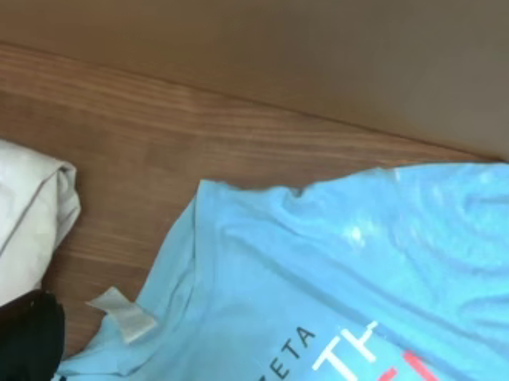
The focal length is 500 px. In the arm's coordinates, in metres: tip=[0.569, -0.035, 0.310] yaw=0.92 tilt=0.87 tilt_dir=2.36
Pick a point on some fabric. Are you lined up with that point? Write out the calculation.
Fabric: at (348, 295)
Where the gripper would land if it went straight down: (236, 343)
Gap right in the image ≈ 0.087 m
Gap up in the image ≈ 0.037 m
Image right, in the arm's axes = (cos(yaw), sin(yaw)) = (cos(0.92), sin(0.92)) = (0.606, 0.796)
Image up, in the arm's axes = (-sin(yaw), cos(yaw)) = (-0.796, 0.606)
Move = gap right · image right + gap up · image up = 0.087 · (0.606, 0.796) + 0.037 · (-0.796, 0.606) = (0.023, 0.092) m
Target = tip + move = (0.569, -0.035) + (0.023, 0.092) = (0.592, 0.057) m
Length of the move = √(0.023² + 0.092²) = 0.095 m
Lined up (within 0.02 m)? 0.095 ≥ 0.02, so no
